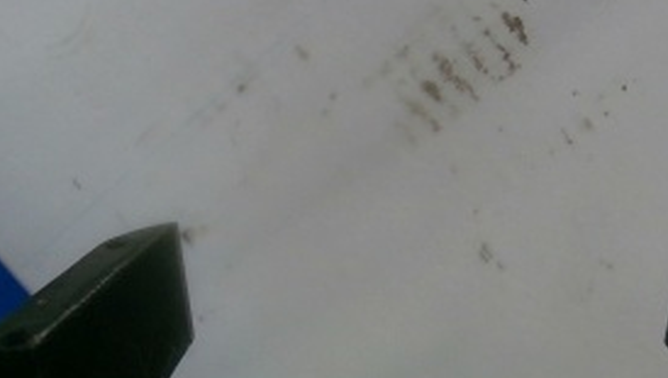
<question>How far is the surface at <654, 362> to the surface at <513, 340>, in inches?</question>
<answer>2.8 in.</answer>
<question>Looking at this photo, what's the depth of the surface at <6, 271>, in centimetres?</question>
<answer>27.1 cm.</answer>
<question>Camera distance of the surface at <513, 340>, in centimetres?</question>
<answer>25.2 cm.</answer>
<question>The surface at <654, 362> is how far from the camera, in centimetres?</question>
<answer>24.6 cm.</answer>
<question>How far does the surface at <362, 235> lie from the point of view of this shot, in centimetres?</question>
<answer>25.2 cm.</answer>
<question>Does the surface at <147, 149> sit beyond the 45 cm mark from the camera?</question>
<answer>No.</answer>
